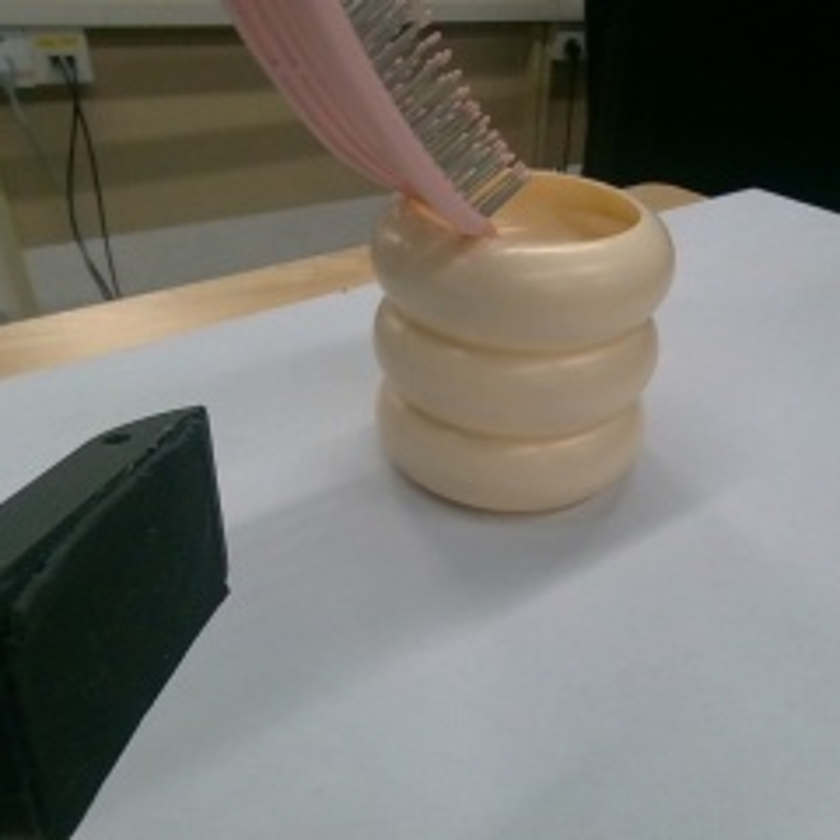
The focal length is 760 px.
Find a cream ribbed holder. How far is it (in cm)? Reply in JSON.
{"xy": [516, 337], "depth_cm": 22.9}
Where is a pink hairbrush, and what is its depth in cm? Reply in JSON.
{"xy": [351, 61], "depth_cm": 16.6}
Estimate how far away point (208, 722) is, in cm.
19.8
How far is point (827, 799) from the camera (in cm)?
19.0
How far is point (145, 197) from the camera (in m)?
1.405
